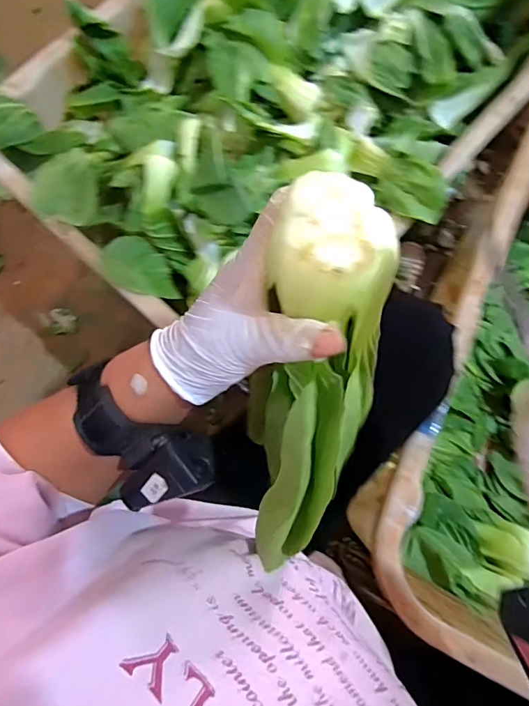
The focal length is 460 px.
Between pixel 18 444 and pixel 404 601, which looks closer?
pixel 18 444

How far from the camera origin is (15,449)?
0.939ft

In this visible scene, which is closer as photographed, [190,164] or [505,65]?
[190,164]

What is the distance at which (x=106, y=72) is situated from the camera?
55.9 centimetres

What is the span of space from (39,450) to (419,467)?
35.3 centimetres

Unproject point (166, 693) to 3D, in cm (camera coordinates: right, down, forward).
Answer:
(-4.1, 13.7, 19.4)

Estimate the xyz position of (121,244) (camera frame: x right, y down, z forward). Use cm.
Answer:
(-15.7, -12.0, 48.4)

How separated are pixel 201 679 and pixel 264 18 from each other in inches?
24.01

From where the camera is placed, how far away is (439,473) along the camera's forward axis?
2.539 ft

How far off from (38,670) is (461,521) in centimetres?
69.9

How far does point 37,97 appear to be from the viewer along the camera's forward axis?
53.6 cm

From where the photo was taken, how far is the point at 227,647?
0.728 ft

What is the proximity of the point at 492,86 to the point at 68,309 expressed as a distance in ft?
2.50

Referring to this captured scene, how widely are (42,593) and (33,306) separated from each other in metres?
0.78

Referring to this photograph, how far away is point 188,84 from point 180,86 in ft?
0.04

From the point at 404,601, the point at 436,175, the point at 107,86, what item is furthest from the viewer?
the point at 107,86

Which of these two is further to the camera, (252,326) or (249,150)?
(249,150)

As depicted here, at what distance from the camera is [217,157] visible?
480 millimetres

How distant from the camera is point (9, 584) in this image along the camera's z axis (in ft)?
0.64

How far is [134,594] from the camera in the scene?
21.1 centimetres

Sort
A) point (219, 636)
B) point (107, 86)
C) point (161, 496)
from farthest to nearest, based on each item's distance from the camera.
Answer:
point (107, 86)
point (161, 496)
point (219, 636)

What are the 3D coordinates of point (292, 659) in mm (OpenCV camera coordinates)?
(13, 150, 238)

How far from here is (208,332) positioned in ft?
0.78
